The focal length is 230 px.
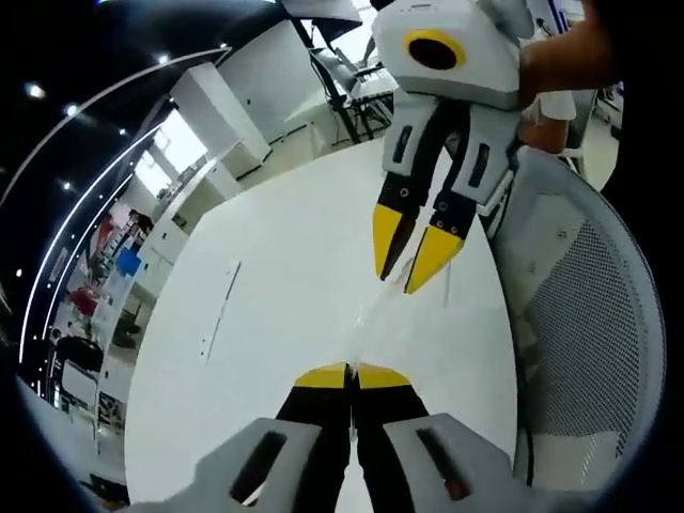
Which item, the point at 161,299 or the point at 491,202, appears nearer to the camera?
the point at 491,202

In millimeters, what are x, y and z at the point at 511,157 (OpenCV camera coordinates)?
(92, -58, 95)

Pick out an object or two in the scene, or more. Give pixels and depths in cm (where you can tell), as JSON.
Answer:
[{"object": "clear plastic zip bag", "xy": [369, 314]}, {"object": "white worktop", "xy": [268, 322], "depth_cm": 41.1}, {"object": "mesh chair", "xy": [584, 322]}, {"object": "broad white table", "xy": [289, 278], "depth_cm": 46.1}]

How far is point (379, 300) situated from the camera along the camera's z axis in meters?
0.344

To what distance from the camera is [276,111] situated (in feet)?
12.056

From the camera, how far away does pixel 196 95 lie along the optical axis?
2509 millimetres

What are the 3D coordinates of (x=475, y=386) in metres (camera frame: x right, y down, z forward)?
(0.150, 0.152, 0.212)

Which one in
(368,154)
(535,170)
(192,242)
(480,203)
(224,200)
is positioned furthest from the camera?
(224,200)

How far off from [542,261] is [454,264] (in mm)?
140

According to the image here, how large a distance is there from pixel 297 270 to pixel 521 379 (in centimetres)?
44.0

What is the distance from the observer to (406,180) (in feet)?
0.449

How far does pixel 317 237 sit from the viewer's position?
1.641 ft

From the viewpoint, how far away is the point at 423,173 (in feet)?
0.461

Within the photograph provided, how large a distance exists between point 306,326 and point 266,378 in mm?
120

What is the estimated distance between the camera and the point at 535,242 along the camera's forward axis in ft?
0.722

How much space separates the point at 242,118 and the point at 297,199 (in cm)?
403.2

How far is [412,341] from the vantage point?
28.5cm

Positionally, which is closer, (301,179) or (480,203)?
(480,203)
